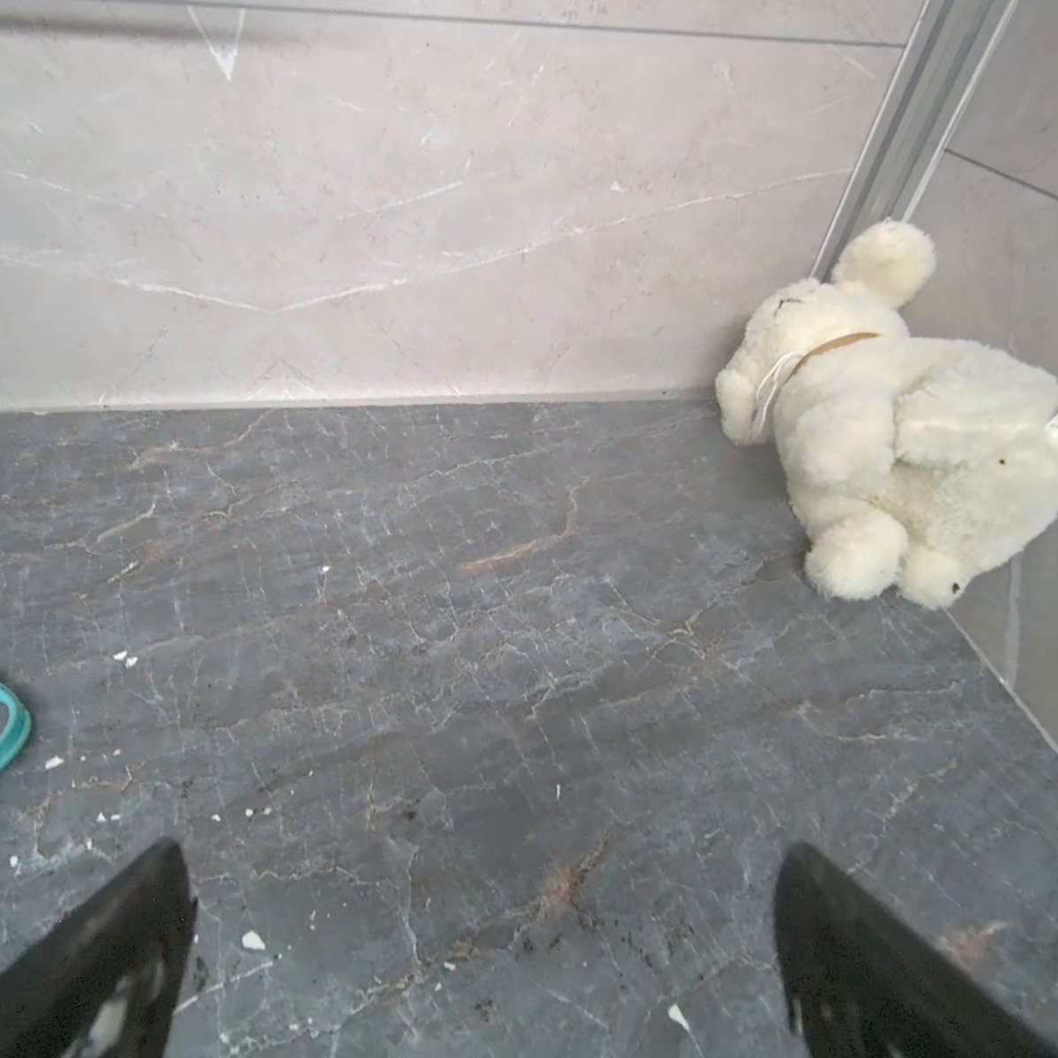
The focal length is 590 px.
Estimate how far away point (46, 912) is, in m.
0.23
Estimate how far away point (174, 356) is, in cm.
45.7
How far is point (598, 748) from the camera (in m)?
0.29
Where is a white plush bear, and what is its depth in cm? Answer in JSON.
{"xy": [914, 431], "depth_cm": 30.5}
